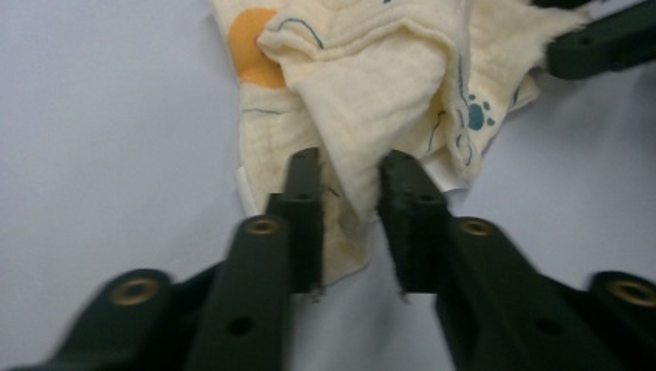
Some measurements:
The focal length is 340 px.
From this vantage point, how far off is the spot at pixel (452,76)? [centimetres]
Measured from the camera, the spot at pixel (452,76) is 10.4 centimetres away.
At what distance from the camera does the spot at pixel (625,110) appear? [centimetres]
The spot at pixel (625,110) has a depth from the camera of 16.0 centimetres.
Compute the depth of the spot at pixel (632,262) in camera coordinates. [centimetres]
From the viewpoint of this photo, the spot at pixel (632,262) is 12.8 centimetres away.
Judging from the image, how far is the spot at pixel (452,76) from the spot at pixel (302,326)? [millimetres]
Straight-line distance, the spot at pixel (452,76) to the spot at pixel (302,326): 92 millimetres.
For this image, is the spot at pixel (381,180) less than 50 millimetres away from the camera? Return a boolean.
False
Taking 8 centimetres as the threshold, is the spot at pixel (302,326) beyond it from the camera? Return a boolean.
True
